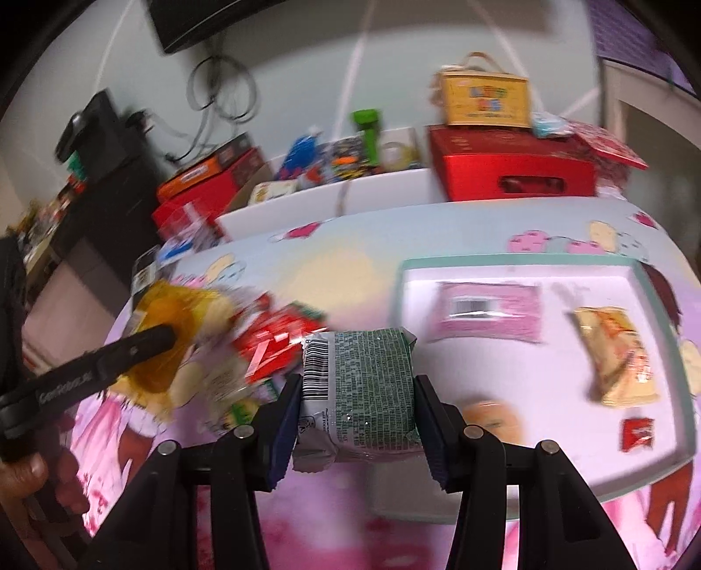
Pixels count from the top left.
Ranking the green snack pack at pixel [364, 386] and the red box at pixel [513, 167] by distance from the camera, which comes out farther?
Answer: red box
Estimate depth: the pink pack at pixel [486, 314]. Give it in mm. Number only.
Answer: 194
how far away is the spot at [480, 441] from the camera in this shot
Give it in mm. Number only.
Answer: 68
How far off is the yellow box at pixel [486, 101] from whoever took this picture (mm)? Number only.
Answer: 398
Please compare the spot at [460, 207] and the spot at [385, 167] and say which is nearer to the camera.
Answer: spot at [460, 207]
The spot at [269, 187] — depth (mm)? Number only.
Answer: 546
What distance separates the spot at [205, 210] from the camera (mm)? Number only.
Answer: 578
